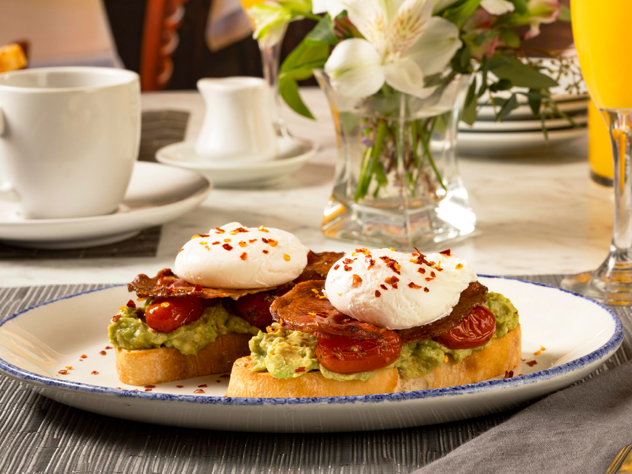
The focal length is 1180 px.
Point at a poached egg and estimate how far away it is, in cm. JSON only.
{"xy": [397, 286], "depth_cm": 49.4}
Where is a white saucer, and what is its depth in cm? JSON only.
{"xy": [241, 169], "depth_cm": 89.7}
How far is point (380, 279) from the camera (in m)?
0.498
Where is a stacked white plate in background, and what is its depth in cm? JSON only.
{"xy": [523, 128], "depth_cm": 94.7}
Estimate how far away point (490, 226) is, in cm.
81.2
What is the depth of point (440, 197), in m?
0.754
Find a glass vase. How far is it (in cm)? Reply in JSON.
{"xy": [397, 168], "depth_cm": 73.6}
